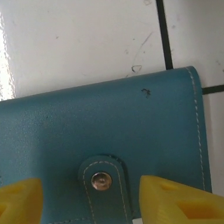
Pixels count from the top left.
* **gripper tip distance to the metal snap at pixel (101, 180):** 19 mm.
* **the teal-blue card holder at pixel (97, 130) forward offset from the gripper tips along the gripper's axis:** 26 mm.
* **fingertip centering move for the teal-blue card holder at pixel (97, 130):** 4 mm right; 11 mm up.
